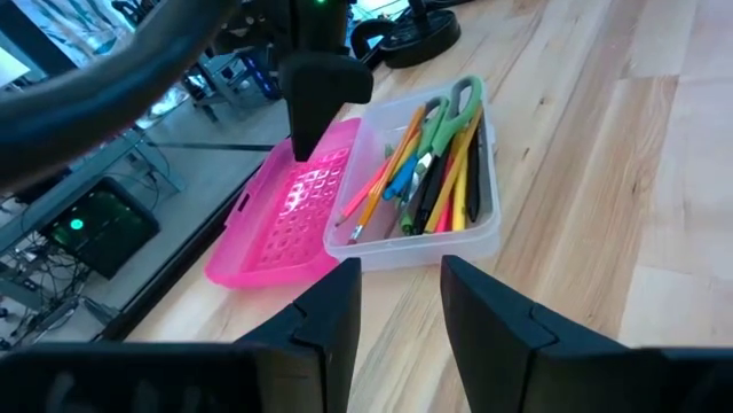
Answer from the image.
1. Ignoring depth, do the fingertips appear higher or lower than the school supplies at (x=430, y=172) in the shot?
The fingertips are lower in the shot.
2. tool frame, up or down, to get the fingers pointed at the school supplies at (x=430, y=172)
The gripper should go down.
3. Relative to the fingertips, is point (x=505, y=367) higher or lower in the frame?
Point (x=505, y=367) is lower in the frame.
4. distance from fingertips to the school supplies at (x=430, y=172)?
It measures 21.8 cm.
